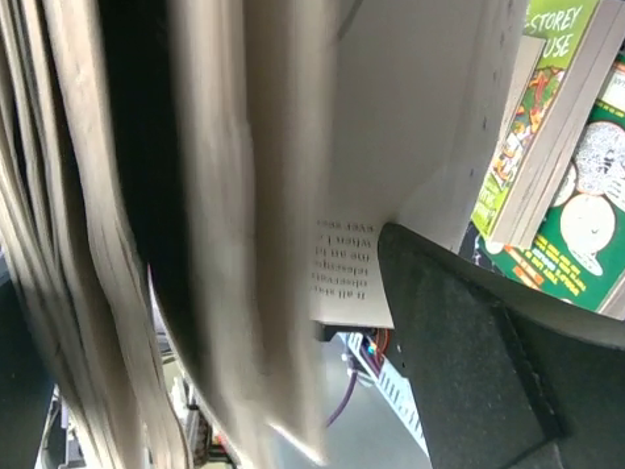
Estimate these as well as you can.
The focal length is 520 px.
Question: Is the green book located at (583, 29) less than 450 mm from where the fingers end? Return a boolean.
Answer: True

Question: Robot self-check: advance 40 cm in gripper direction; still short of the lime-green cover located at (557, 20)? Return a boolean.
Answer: False

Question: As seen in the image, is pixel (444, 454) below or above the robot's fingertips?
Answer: In the image, pixel (444, 454) is below the robot's fingertips.

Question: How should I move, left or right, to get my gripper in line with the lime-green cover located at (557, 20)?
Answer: Right, no doubt.

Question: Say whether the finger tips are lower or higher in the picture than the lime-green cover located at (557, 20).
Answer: In the picture, the finger tips appear lower than the lime-green cover located at (557, 20).

